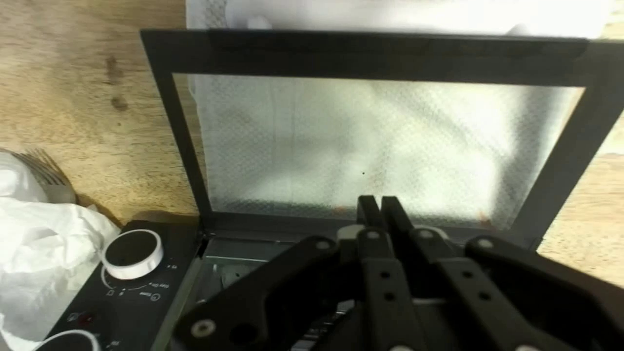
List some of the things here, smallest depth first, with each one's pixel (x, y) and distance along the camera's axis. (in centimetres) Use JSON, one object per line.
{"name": "crumpled white tissue", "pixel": [48, 251], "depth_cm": 31.4}
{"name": "silver fork", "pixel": [52, 179], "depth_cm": 33.9}

